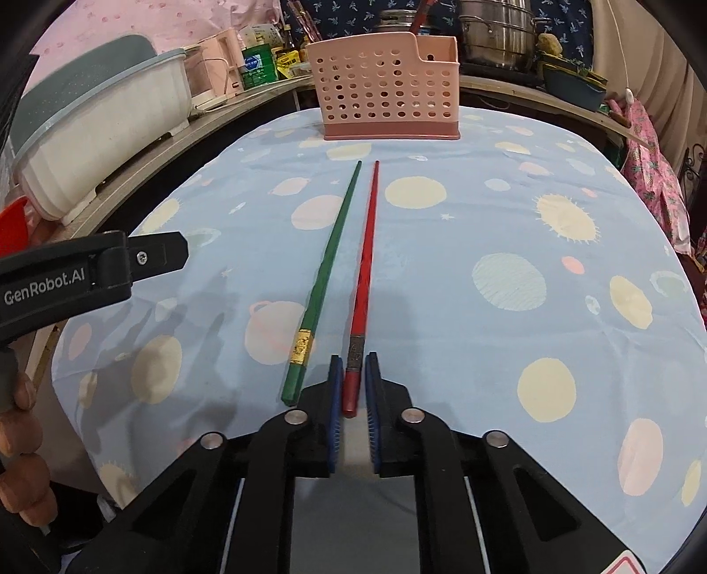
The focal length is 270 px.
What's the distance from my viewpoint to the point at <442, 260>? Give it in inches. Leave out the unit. 6.5
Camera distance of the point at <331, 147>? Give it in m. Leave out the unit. 0.304
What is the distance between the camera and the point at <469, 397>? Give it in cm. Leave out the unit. 11.1
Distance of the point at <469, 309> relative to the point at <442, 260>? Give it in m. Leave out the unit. 0.039
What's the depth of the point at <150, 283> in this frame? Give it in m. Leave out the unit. 0.199
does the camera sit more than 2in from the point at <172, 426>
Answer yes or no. Yes
